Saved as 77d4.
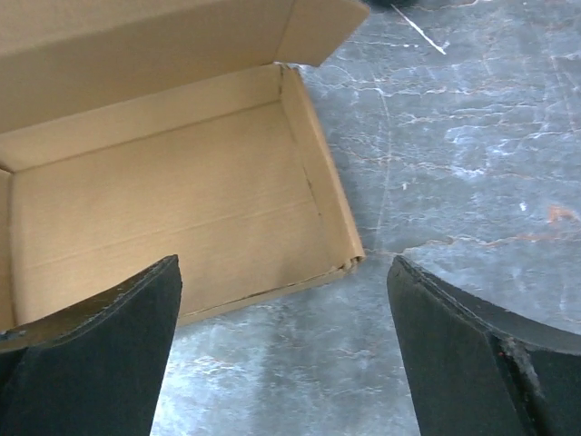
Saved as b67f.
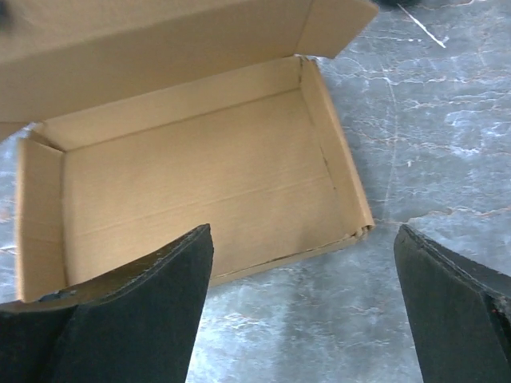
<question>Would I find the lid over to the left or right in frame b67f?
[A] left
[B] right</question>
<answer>A</answer>
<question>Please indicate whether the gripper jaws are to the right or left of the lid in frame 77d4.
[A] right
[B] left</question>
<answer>A</answer>
